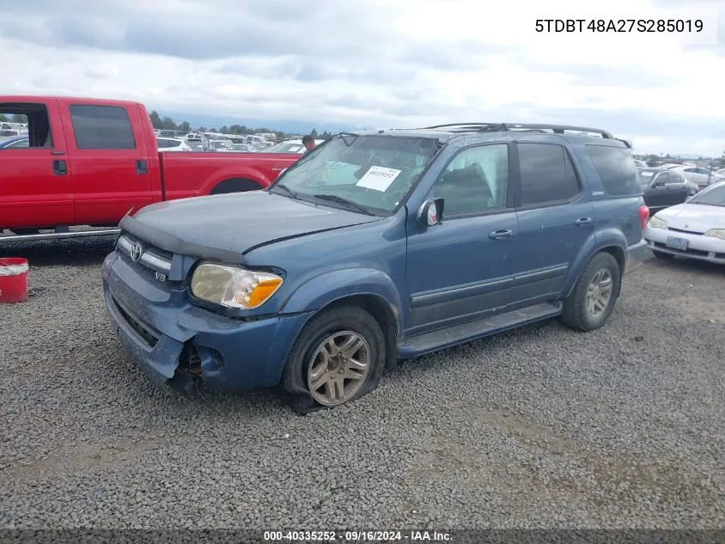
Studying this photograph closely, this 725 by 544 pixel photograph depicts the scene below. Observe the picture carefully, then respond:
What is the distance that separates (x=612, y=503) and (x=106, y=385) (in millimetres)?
3027

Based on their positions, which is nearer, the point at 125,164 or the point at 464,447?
the point at 464,447

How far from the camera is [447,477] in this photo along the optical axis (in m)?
3.05

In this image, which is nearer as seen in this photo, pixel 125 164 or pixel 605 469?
pixel 605 469

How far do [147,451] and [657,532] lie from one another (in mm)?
2556

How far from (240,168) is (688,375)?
5.55 metres

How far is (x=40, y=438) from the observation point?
3141 mm

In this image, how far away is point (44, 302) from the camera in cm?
534

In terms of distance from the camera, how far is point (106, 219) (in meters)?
6.97

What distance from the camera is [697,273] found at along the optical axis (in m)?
8.26

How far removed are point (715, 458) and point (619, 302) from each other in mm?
3380

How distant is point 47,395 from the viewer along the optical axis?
3575mm

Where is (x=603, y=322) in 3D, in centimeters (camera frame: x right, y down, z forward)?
(228, 48, 558)

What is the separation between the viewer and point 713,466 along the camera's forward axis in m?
3.31

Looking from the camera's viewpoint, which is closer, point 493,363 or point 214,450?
point 214,450

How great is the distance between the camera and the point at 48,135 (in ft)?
22.0

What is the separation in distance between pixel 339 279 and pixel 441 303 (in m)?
0.97

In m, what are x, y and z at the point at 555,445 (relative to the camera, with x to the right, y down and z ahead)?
(1.12, 1.01, 3.42)

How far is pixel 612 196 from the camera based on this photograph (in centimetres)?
538

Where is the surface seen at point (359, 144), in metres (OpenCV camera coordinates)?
(-0.02, -1.00, 4.63)

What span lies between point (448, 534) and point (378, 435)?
2.79 ft

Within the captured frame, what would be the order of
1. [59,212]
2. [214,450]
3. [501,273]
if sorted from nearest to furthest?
[214,450] < [501,273] < [59,212]

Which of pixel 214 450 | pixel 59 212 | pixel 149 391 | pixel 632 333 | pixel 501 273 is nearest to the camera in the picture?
pixel 214 450
